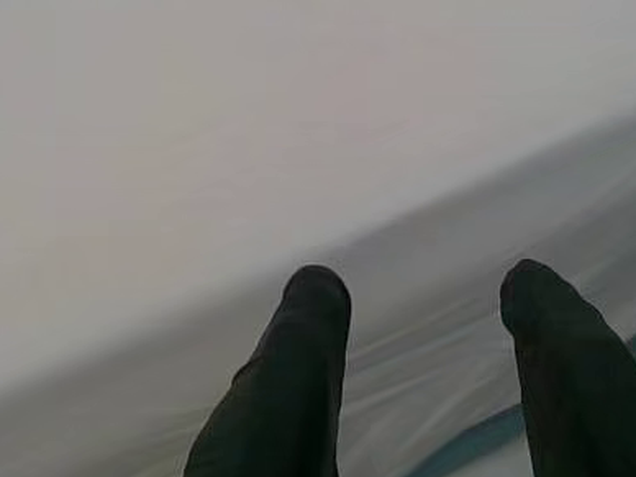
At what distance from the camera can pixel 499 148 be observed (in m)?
0.248

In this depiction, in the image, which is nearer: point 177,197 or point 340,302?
point 340,302

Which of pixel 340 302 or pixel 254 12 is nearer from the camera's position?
pixel 340 302

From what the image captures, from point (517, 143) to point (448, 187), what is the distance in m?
0.033

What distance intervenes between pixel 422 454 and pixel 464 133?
19.6 cm

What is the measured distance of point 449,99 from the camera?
0.260 meters

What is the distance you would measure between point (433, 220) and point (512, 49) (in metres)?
0.083

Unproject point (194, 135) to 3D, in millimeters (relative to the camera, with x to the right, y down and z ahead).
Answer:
(-49, -41, 267)

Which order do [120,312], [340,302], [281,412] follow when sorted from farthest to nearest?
[120,312]
[340,302]
[281,412]

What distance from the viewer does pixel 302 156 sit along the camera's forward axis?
25.4 cm

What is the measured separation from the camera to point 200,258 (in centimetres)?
23.7

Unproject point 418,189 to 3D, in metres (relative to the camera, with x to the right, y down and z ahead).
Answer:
(0.037, -0.018, 0.244)

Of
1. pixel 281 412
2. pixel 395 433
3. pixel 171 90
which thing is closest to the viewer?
pixel 281 412

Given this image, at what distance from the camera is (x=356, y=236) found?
0.797 feet

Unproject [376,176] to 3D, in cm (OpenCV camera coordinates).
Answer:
(2.1, -2.3, 24.6)

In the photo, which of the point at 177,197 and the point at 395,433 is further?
the point at 395,433

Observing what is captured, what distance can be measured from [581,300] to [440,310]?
0.645ft

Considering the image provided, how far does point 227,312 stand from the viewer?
242mm

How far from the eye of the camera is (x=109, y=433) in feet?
0.841

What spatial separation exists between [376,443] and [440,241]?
138mm

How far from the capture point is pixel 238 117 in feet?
0.883

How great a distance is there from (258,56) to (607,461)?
0.816 feet

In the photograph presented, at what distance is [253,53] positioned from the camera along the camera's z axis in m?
0.288
